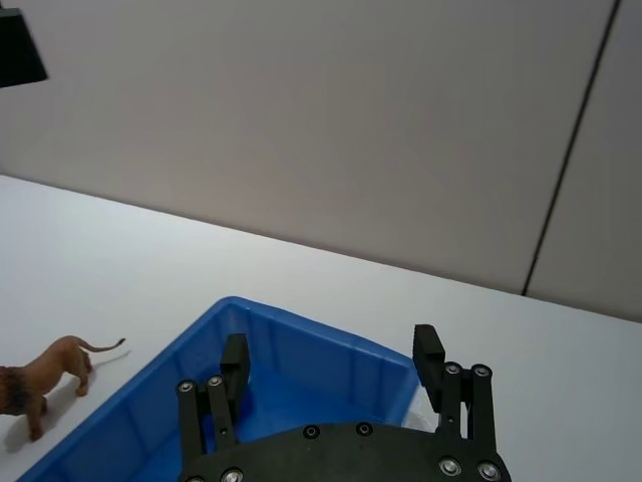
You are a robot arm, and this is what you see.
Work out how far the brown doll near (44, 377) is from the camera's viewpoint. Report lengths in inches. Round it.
Around 12 inches.
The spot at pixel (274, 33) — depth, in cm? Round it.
About 43 centimeters.
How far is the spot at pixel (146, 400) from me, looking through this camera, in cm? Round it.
28 centimeters.
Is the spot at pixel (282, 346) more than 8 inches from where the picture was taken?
Yes.
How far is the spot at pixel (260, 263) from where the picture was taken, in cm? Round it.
The spot at pixel (260, 263) sits about 51 centimeters away.
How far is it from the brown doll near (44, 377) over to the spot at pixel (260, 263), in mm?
My estimate is 259 millimeters.
